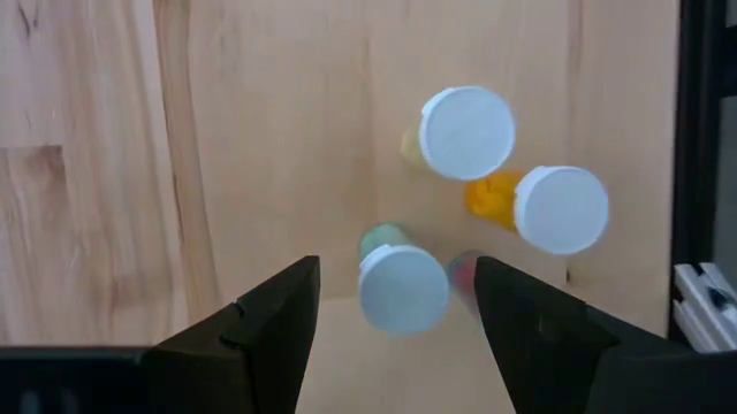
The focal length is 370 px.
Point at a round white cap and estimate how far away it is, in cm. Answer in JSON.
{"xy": [403, 282], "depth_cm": 11.5}
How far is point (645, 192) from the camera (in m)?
0.184
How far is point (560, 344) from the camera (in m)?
0.068
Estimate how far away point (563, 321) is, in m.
0.068
